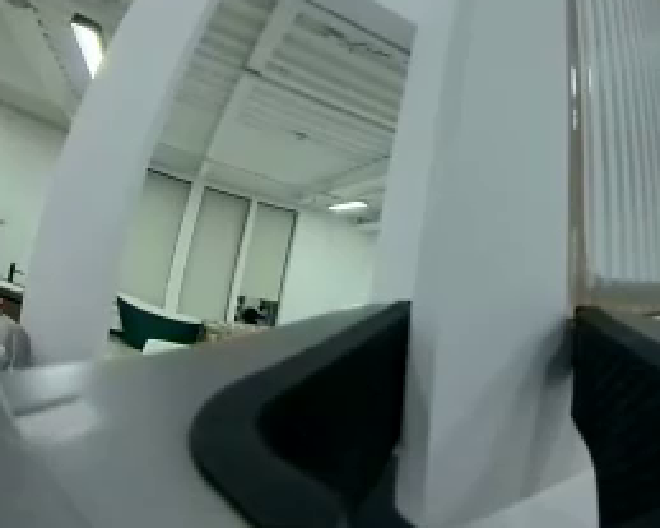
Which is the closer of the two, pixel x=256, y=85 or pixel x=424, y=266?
Pixel x=424, y=266 sits closer.
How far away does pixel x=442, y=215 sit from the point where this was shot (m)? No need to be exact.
It's about 0.1 m away.
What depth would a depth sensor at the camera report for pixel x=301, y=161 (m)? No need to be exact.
4.3 m, roughly.
